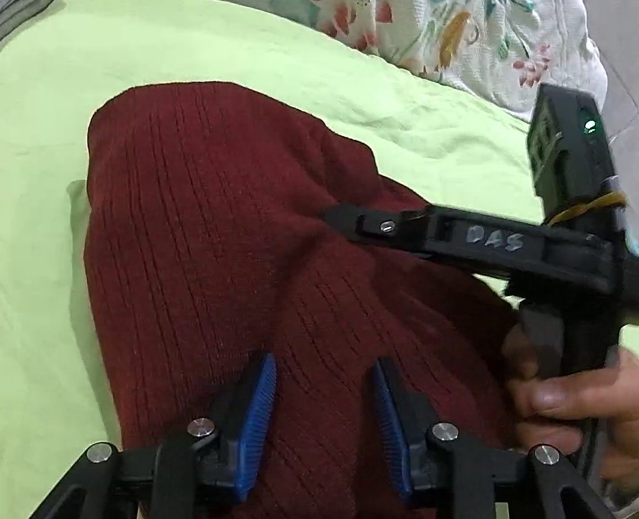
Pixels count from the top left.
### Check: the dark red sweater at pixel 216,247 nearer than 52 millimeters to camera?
Nope

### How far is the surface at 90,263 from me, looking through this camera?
12.0 centimeters

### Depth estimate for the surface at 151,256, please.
11.3 centimeters

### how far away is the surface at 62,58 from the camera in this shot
23.8 centimeters

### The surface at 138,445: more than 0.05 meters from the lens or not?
Yep

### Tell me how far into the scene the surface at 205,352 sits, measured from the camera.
10.0 centimeters

